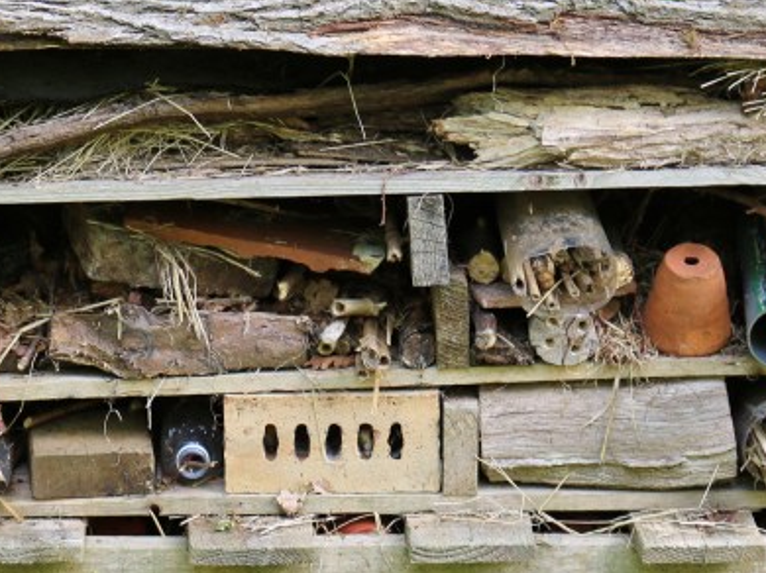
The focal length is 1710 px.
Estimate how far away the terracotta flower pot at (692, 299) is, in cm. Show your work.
Edges: (687, 242), (687, 357)
True span ≈ 23.6 cm
Span in the image = 357 - 242 = 115 px
Depth = focal length * true span / span in the image = 1710 * 23.6 / 115 = 350.9 cm
